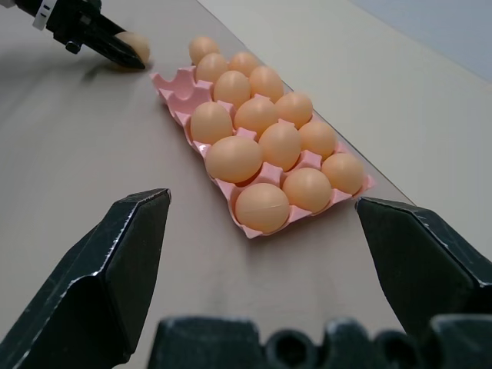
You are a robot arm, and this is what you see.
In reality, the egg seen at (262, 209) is 4 centimetres wide.
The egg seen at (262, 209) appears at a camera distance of 23 centimetres.
